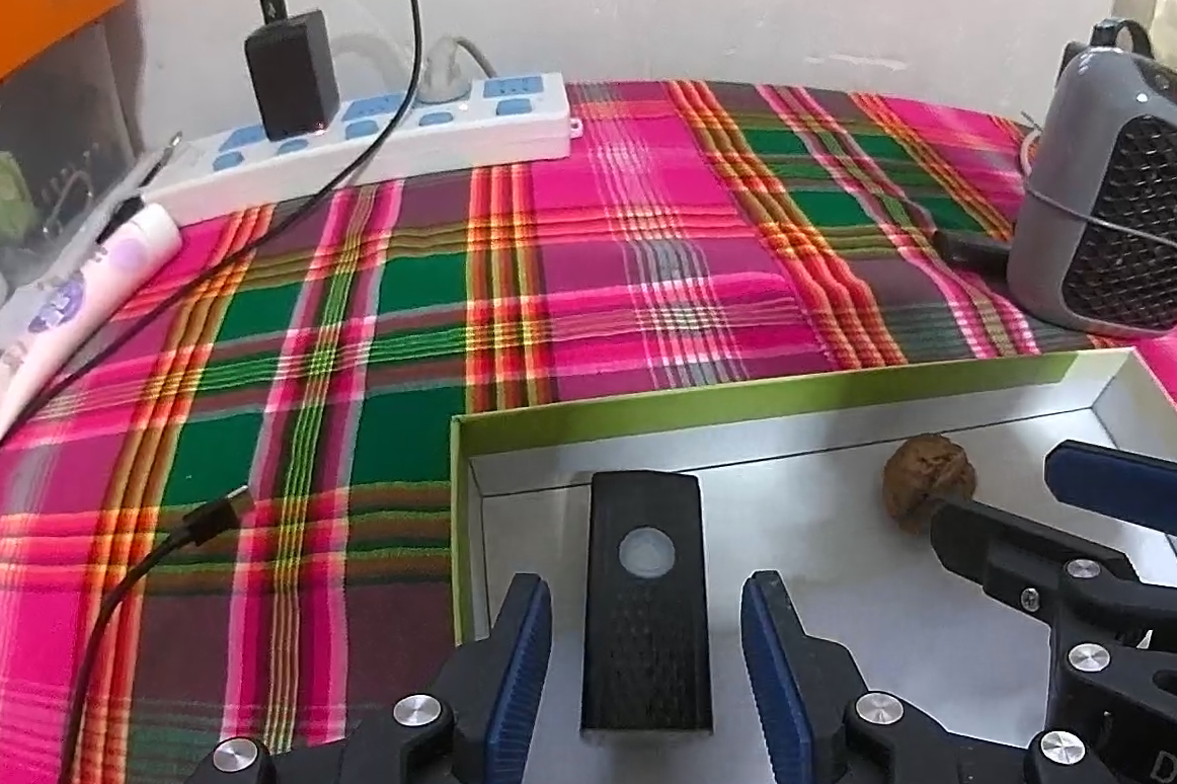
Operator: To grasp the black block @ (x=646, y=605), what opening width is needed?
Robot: 2.7 cm
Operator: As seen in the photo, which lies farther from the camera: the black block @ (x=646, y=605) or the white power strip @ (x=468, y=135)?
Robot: the white power strip
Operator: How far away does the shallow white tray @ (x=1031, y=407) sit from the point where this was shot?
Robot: 19.8 cm
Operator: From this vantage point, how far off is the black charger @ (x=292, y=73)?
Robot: 24.8 cm
